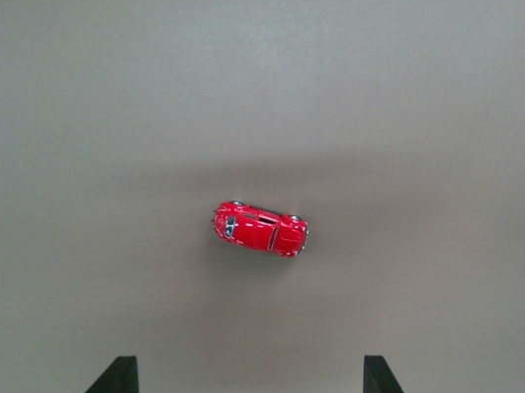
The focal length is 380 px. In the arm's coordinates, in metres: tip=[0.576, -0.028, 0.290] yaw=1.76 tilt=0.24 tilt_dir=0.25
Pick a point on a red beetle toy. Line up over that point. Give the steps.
Red beetle toy: at (260, 228)
Where the gripper would land: (262, 190)
Error right in the picture ≈ -0.002 m
Error up in the picture ≈ -0.028 m
Picture right, in the arm's axes = (cos(yaw), sin(yaw)) = (cos(1.76), sin(1.76)) = (-0.188, 0.982)
Picture up, in the arm's axes = (-sin(yaw), cos(yaw)) = (-0.982, -0.188)
Move = error right × picture right + error up × picture up = -0.002 × (-0.188, 0.982) + (-0.028) × (-0.982, -0.188) = (0.028, 0.003) m
Goal = tip + move = (0.576, -0.028) + (0.028, 0.003) = (0.604, -0.025) m
Distance to move = √(0.028² + 0.003²) = 0.028 m
Lined up to begin with (within 0.02 m)? 0.028 ≥ 0.02, so no
